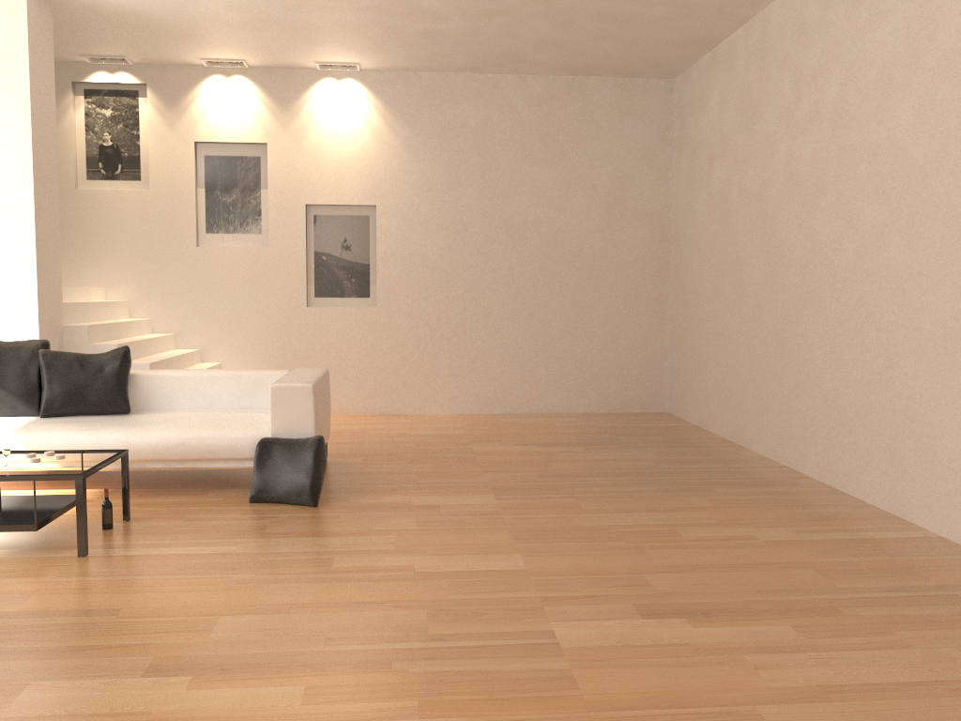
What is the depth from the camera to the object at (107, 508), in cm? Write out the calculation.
Edges: (106, 487), (107, 530)
True size across the view: about 24.2 cm
Apparent size = sqrt((107 - 106)^2 + (530 - 487)^2) = 43 px
Focal length: about 830 px
Depth = focal length * true size / apparent size = 830 * 24.2 / 43 = 467.1 cm
